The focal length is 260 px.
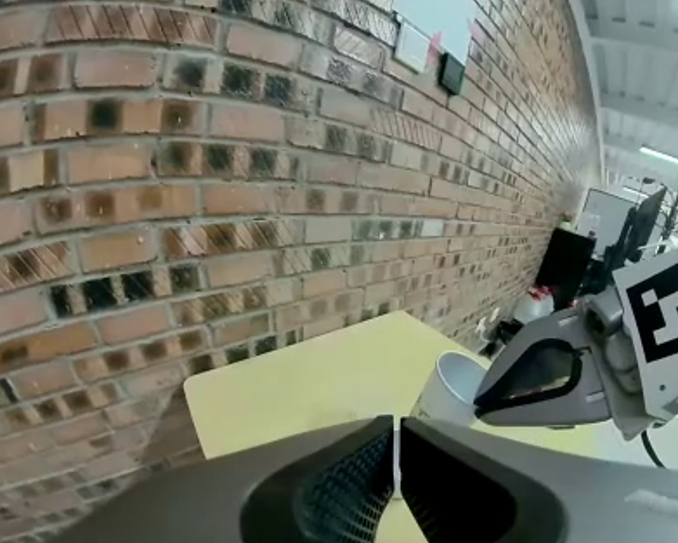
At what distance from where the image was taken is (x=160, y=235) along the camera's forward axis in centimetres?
36.6

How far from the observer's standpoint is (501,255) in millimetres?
1243

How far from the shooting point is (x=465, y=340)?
1.363 m

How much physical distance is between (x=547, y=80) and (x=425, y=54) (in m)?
1.016

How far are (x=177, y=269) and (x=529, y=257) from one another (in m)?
2.144

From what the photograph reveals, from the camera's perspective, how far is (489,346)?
5.608ft

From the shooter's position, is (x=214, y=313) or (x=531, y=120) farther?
(x=531, y=120)

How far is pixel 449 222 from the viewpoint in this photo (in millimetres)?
808

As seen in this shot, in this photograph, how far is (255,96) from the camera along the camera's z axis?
369 mm

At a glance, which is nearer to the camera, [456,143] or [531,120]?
[456,143]

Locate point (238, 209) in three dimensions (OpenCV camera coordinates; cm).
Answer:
(-16.5, -10.2, 42.5)

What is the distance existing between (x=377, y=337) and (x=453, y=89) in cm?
68.1

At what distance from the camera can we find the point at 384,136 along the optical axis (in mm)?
531

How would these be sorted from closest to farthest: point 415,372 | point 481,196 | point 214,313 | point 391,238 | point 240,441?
1. point 240,441
2. point 214,313
3. point 415,372
4. point 391,238
5. point 481,196

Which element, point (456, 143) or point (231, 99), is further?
point (456, 143)

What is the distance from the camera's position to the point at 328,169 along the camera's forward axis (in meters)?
0.491

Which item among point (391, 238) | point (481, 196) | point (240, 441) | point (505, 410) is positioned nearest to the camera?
point (505, 410)

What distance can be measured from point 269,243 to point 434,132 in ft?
1.627

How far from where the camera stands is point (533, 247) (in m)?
1.648

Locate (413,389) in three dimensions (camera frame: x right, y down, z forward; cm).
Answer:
(14.4, 23.8, 47.7)

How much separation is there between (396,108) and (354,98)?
115 mm

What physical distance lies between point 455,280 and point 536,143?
88.0cm

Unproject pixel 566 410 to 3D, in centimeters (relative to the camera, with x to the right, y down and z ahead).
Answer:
(15.2, 9.4, 12.1)
